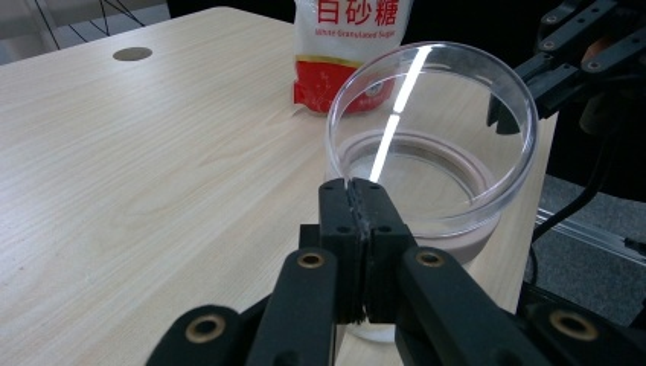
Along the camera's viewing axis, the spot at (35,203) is 241 millimeters out.
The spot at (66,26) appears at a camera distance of 1039 millimeters.
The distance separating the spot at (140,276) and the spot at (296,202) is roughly 117 millimeters.
